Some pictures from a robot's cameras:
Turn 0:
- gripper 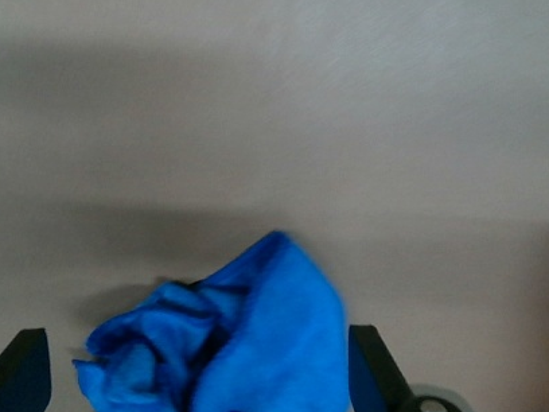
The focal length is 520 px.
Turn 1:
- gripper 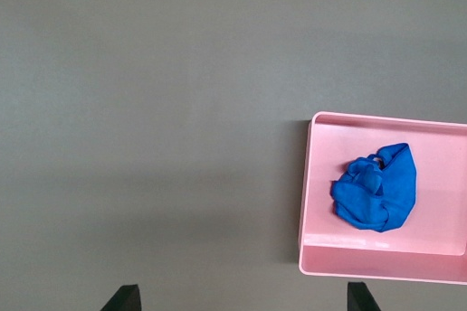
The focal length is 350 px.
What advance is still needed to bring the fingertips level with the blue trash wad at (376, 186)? about 0.392 m
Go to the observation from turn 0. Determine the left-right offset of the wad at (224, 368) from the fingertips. right 0.007 m
